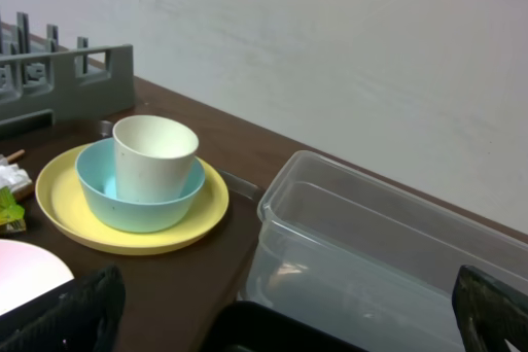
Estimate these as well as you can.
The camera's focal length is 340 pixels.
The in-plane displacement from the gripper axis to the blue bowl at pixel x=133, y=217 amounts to 13.4 centimetres left and 8.8 centimetres down.
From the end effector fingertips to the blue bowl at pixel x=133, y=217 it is 24.0 centimetres.
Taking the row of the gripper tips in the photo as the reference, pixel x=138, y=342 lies below it.
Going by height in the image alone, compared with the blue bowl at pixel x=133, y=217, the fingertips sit lower.
